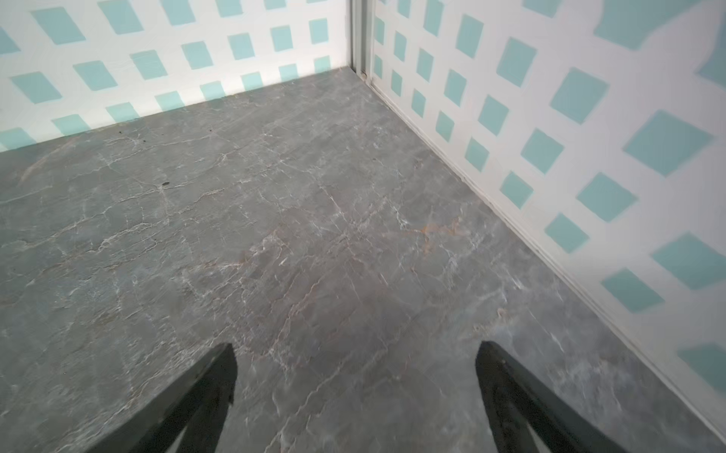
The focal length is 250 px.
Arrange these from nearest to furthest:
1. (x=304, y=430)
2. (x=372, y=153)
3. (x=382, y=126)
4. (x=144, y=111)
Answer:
(x=304, y=430) < (x=372, y=153) < (x=382, y=126) < (x=144, y=111)

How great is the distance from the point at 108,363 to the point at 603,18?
1.290 feet

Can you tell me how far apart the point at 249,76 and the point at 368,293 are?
376mm

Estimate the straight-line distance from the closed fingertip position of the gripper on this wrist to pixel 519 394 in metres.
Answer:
0.052

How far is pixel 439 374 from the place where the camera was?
0.546 ft

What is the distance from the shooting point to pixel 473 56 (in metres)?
0.263

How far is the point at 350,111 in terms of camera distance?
0.341m

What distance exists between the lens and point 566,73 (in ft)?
0.642

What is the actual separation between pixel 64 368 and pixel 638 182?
0.411 meters

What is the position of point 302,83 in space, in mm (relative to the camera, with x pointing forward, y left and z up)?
(383, 81, 189)

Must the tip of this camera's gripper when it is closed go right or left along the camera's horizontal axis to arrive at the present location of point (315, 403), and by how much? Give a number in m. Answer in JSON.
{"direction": "left", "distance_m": 0.024}

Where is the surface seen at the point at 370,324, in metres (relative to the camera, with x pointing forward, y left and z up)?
(0.184, -0.010, -0.073)

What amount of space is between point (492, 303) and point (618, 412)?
85 millimetres

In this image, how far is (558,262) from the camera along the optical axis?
0.254 metres

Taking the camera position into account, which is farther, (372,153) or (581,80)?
(372,153)

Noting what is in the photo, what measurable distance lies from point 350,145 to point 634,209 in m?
0.251

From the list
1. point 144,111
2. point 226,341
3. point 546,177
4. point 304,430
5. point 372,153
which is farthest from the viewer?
point 144,111

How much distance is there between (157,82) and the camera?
1.158 feet

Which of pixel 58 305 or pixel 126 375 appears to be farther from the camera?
pixel 58 305

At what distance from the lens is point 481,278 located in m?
0.205

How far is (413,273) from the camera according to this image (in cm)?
20.7

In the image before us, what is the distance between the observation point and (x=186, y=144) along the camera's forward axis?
11.91 inches

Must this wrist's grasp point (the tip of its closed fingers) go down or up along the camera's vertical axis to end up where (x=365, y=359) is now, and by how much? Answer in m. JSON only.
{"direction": "down", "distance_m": 0.040}

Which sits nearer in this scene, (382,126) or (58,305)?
(58,305)

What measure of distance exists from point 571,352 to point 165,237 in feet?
1.083

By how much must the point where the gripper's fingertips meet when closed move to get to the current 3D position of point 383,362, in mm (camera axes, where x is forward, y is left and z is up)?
(76, -19, -41)

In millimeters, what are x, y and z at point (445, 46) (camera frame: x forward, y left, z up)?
(292, -102, 184)
